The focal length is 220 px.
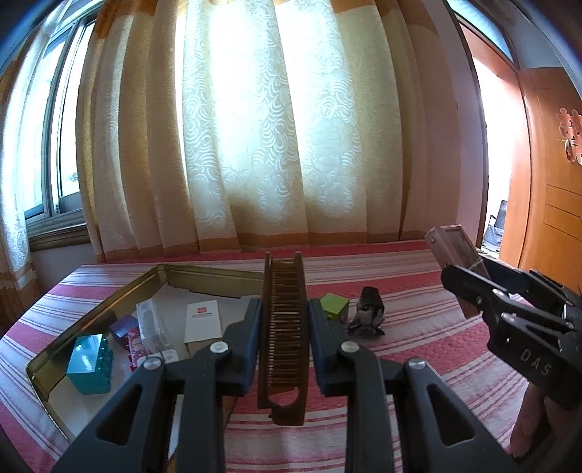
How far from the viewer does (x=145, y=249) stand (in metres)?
0.47

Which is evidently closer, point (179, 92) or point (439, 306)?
point (439, 306)

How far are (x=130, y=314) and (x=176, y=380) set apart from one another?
0.23 metres

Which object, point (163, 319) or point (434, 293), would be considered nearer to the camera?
point (163, 319)

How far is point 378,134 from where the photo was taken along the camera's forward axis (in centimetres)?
45.1

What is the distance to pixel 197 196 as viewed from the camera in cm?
43.2

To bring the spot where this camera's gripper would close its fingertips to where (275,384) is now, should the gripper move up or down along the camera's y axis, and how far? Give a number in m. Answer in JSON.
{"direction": "down", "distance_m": 0.026}

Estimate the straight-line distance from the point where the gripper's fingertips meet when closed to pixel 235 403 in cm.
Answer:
11.2

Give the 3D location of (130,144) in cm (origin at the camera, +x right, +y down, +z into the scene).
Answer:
(-33.9, -23.0, 36.2)

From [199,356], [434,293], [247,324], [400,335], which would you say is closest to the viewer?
[199,356]

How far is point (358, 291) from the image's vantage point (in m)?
0.34

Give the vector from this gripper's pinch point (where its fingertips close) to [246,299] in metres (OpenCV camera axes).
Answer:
(-0.054, 0.036, 0.176)

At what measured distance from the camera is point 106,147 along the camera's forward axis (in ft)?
1.13

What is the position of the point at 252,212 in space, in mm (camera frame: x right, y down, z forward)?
(-73, -82, 492)

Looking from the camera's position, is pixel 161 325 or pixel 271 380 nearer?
pixel 271 380

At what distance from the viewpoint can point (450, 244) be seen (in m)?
0.13

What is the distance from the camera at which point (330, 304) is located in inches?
9.94

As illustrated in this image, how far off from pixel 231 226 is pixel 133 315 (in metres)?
0.28

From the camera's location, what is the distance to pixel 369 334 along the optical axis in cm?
23.7

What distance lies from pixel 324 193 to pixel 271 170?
0.428ft

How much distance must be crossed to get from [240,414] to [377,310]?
0.17 metres

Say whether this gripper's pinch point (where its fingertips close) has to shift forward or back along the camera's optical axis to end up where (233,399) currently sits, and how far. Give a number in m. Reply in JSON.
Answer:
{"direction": "forward", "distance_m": 0.025}

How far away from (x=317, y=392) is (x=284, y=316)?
0.12m

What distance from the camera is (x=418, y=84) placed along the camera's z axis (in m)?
0.37

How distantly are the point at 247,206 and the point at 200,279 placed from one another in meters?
0.23

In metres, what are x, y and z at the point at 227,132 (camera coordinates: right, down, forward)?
(-0.128, -0.260, 0.435)

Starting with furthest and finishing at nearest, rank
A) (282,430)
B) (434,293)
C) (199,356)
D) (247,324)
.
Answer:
(434,293) → (282,430) → (247,324) → (199,356)
